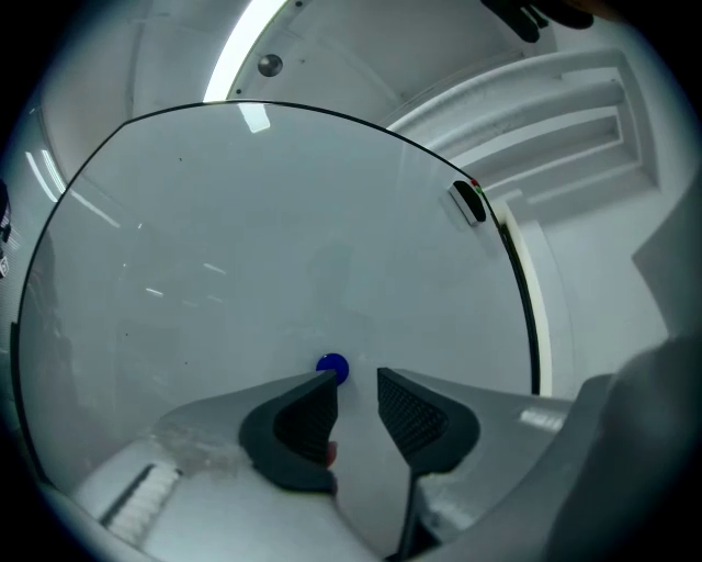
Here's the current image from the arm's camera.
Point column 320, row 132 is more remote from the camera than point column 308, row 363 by four inches.
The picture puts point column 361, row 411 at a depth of five inches.
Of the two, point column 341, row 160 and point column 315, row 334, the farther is point column 341, row 160.
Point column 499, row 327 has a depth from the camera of ten inches.
